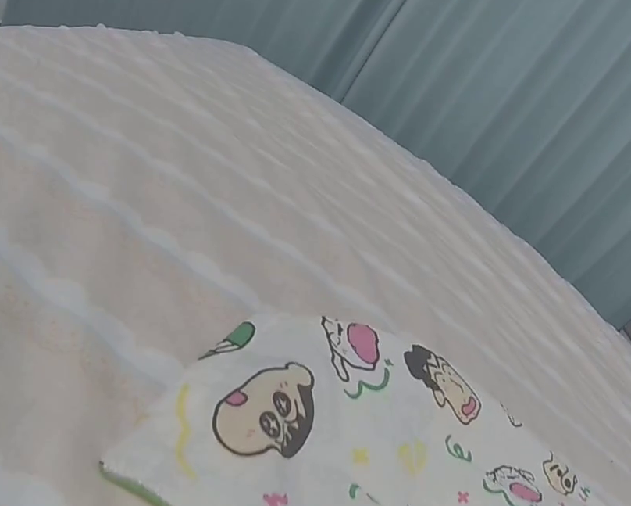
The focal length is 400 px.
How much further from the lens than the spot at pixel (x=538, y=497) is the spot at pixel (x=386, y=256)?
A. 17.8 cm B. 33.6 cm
A.
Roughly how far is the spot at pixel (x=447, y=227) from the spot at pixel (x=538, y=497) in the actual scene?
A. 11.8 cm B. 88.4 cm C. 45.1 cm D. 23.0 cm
C.
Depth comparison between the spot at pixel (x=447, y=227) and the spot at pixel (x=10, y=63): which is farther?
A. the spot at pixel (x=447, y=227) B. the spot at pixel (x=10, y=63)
A.
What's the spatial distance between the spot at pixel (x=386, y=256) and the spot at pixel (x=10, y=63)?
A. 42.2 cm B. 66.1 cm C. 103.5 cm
A.
